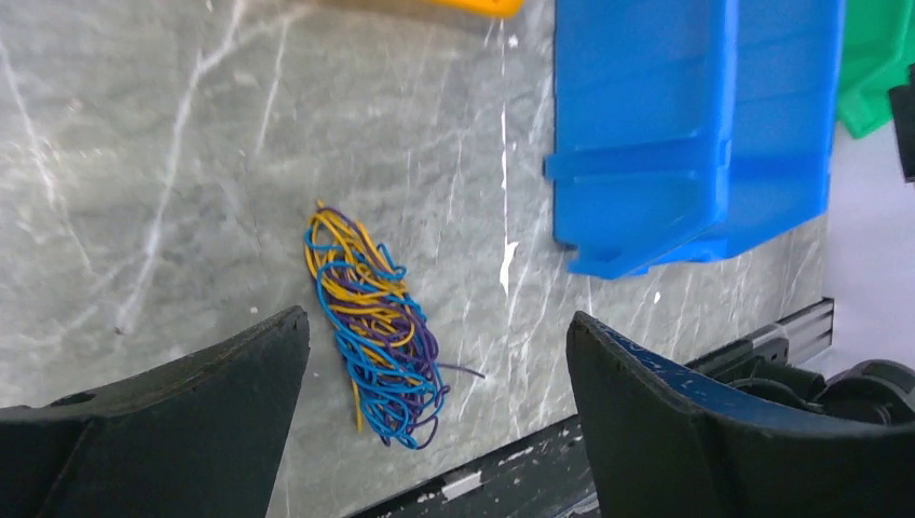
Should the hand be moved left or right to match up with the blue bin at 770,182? right
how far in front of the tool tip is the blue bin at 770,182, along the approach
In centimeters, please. 16.5 cm
